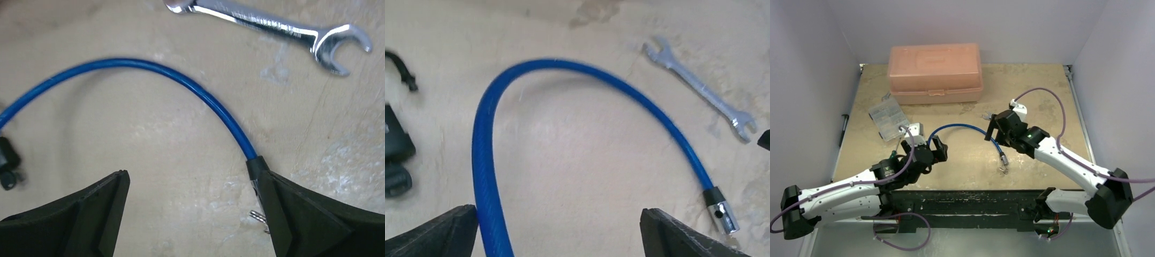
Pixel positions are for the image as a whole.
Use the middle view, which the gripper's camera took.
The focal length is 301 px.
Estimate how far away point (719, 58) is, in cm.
48.1
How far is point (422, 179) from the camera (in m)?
0.271
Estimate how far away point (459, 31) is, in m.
0.316
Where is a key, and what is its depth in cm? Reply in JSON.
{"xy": [391, 180], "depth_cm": 24.3}
